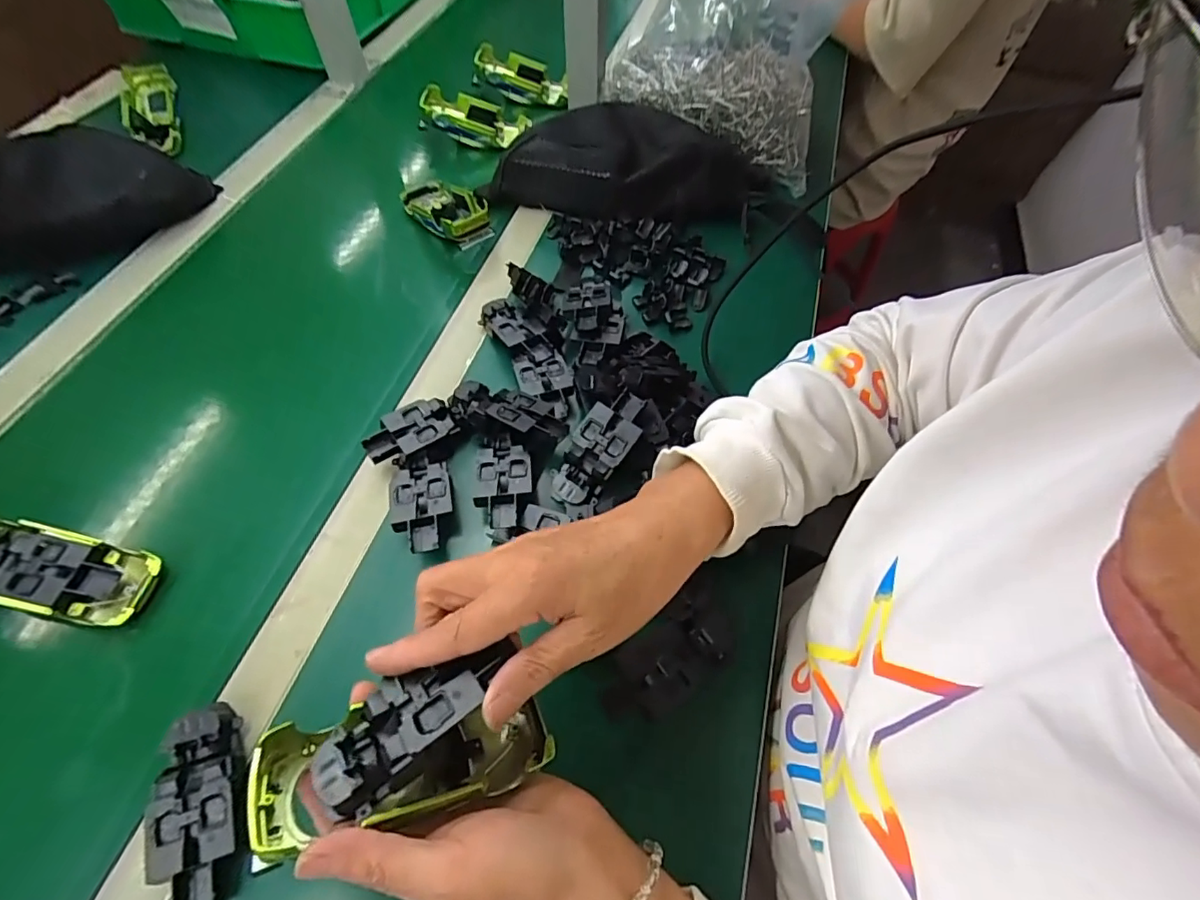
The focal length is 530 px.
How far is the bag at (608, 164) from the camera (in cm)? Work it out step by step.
Opposite edges: (496, 168), (770, 181)
Real size: about 30.7 cm
Size in pixels = sqrt((770 - 496)^2 + (181 - 168)^2) = 274 px
Distance = focal length * real size / size in pixels = 530 * 30.7 / 274 = 59.4 cm
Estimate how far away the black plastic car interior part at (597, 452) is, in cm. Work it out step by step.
Opposite edges: (631, 394), (559, 503)
Real size: about 10.2 cm
Size in pixels = sqrt((631 - 559)^2 + (503 - 394)^2) = 131 px
Distance = focal length * real size / size in pixels = 530 * 10.2 / 131 = 41.3 cm
